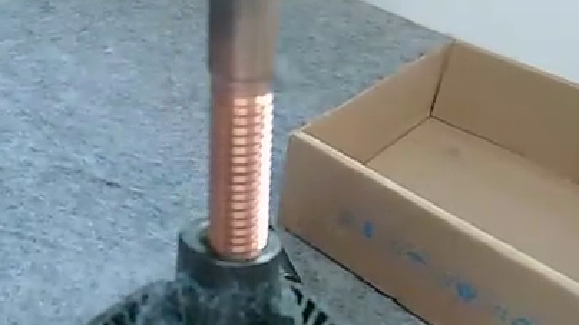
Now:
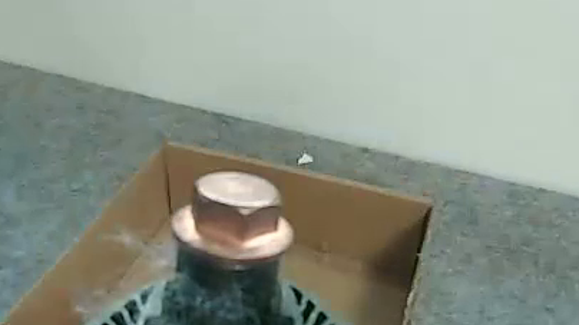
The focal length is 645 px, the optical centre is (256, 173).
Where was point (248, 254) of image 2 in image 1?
moved
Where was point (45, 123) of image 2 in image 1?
[313, 20]
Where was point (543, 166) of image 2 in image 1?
out of view
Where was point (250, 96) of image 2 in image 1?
[525, 36]
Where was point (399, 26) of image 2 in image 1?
out of view
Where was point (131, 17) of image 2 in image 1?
out of view
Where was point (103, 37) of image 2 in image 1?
out of view
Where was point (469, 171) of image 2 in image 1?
out of view
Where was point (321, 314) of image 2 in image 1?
on the gripper
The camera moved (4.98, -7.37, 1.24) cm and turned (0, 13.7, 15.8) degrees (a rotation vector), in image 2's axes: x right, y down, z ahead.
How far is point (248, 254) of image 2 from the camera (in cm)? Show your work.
In image 1: it moved, so can't triangulate
Estimated depth: about 10.3 cm
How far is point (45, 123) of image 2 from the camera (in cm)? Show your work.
In image 1: (313, 20)
Lens distortion: small
Corrected for the turn = (313, 20) rotated by (0, -13.7, -15.8) degrees = (115, 29)
Disparity in y = 29 - 123 = -94 px
Pixels from centre = 29 - 173 = -144 px
Depth = (focal length * move down - pixels from centre * move ahead) / disparity = (645 * (-7.37) - (-144) * 1.24) / (-94) = (-4753.65 - (-178.56)) / (-94) = -4575.09 / (-94) = 48.7 cm
